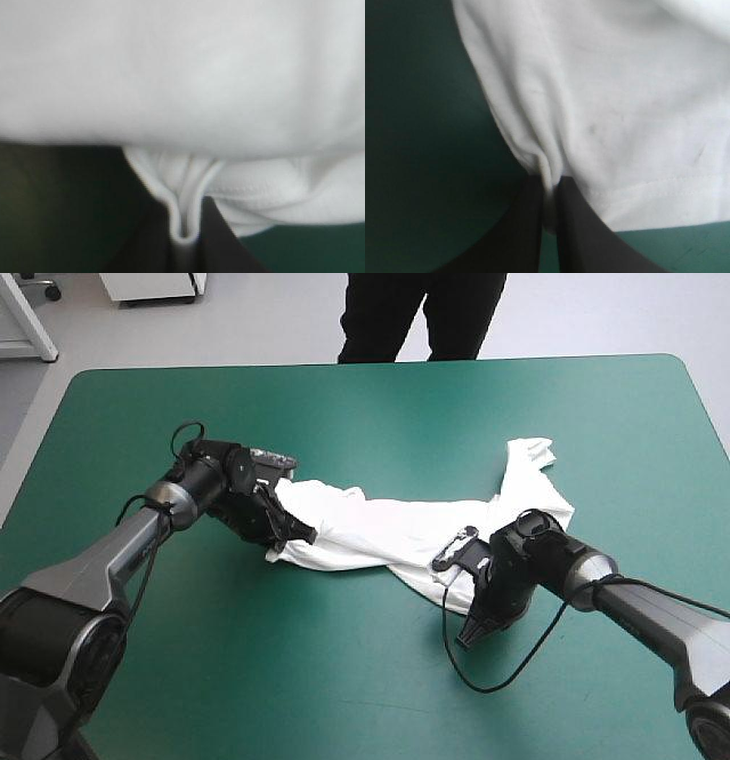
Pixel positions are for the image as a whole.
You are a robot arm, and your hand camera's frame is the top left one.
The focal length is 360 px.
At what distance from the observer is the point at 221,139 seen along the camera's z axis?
12.7cm

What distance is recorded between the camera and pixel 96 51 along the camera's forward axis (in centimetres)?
12.5

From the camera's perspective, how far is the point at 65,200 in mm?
149

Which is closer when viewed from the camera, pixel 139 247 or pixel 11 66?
pixel 139 247

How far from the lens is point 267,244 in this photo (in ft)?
0.530

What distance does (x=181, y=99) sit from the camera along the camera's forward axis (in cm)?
12.1

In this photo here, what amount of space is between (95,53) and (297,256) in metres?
0.124

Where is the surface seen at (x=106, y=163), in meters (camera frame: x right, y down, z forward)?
(-0.031, 0.011, 0.148)

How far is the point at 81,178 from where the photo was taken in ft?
0.485

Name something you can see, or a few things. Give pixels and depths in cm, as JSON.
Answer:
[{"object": "T-shirt", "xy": [193, 81], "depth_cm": 12.1}]

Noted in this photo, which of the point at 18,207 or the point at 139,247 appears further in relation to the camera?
the point at 18,207

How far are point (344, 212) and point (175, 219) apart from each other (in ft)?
0.287

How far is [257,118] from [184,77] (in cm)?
3.0

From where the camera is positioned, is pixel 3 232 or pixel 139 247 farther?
pixel 3 232

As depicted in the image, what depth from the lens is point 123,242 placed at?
15.6 cm

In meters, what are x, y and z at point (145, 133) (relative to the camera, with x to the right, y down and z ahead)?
(-0.013, -0.001, 0.125)

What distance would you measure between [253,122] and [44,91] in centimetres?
7.4

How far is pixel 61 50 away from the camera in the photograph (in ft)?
0.412
